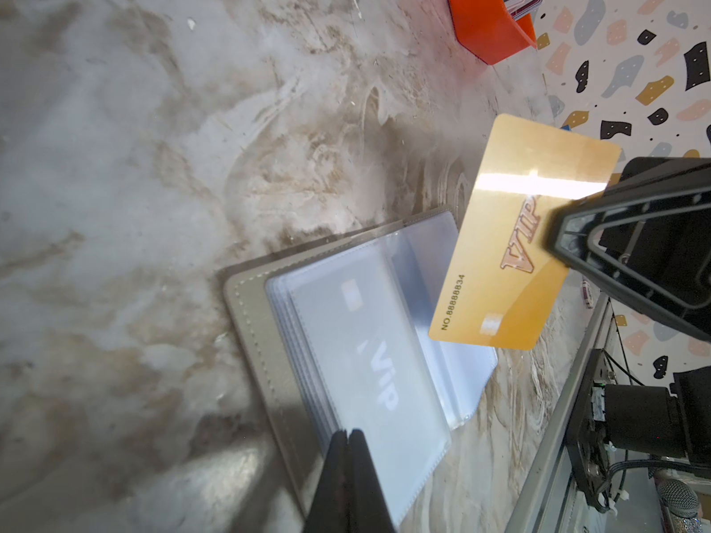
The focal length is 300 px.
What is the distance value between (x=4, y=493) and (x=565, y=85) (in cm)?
75.6

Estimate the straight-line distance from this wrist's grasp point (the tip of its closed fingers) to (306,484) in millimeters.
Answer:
18

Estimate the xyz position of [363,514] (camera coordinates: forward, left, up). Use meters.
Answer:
(0.061, -0.002, -0.049)

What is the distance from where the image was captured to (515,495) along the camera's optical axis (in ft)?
0.649

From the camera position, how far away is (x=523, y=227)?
12.2 cm

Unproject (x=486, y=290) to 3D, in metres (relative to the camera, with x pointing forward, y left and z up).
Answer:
(0.129, -0.056, -0.010)

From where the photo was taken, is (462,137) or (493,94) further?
(493,94)

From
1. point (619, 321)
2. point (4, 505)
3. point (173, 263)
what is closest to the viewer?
point (4, 505)

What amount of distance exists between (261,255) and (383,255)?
0.054 m

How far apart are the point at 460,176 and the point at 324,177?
0.136 m

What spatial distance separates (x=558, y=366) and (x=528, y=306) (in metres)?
0.227

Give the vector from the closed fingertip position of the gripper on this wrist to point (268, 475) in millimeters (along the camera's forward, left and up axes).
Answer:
(0, 24, -7)

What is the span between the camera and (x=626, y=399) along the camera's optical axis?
1.017 feet

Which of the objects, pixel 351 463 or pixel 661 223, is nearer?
pixel 351 463

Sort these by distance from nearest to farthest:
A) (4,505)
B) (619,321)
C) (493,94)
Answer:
(4,505) → (493,94) → (619,321)

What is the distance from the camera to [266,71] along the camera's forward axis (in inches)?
4.84

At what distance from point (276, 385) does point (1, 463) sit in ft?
0.194

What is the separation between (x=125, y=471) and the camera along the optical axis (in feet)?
0.227

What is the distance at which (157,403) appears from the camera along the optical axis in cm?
7.6

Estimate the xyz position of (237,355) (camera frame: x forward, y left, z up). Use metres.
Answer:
(0.093, 0.038, -0.027)

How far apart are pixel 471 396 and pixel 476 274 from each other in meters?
0.069

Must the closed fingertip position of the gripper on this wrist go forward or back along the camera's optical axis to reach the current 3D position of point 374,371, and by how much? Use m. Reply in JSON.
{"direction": "forward", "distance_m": 0.024}

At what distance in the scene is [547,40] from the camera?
1.857 feet

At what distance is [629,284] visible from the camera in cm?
12.8

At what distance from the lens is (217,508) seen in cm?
8.1

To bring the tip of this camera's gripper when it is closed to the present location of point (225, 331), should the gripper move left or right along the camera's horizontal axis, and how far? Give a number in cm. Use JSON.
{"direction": "left", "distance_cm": 3.7}

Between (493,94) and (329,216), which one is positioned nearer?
(329,216)
